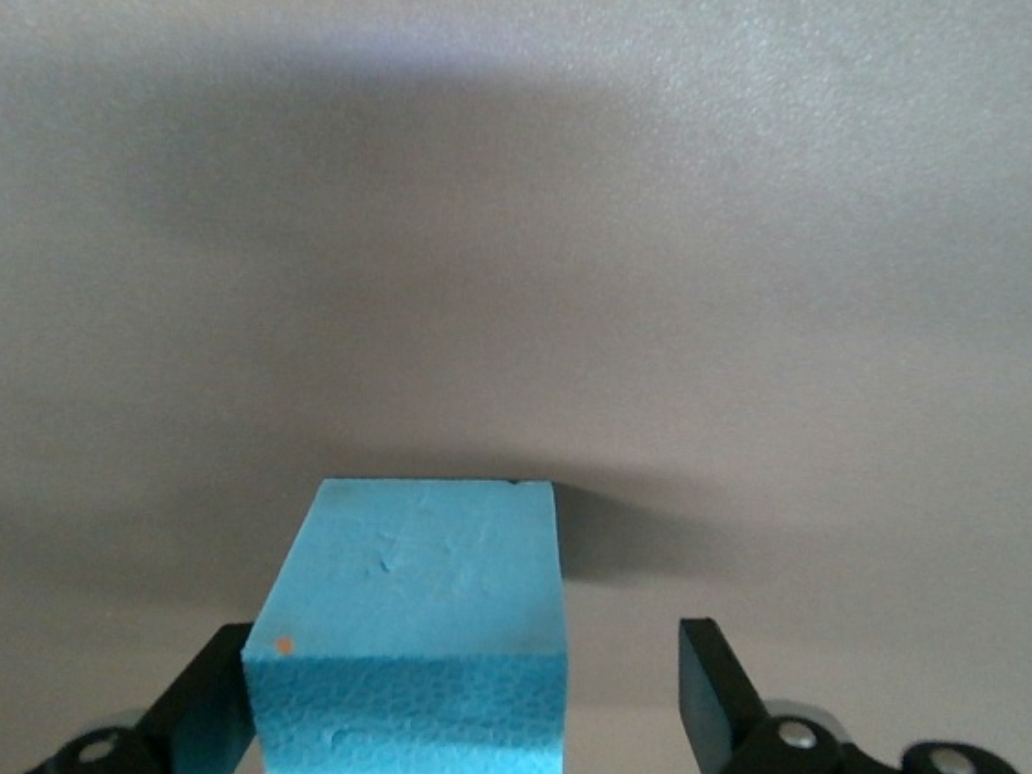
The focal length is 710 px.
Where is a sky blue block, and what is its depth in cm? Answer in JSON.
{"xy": [407, 652], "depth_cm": 12.1}
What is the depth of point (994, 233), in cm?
15.3
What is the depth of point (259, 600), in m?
0.195
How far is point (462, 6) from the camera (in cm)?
14.1
